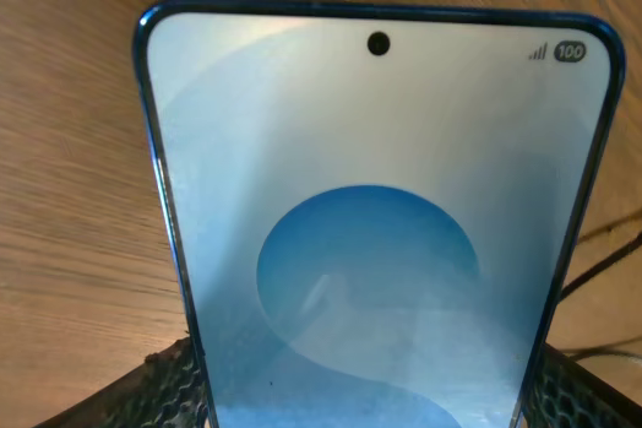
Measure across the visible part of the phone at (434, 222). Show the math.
True size: about 7.6 cm
Edge pixels: (167, 220), (579, 224)
Size in pixels = sqrt((579 - 167)^2 + (224 - 220)^2) = 412 px
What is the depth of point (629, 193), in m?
0.185
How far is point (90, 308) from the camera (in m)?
0.154
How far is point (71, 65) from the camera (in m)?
0.100
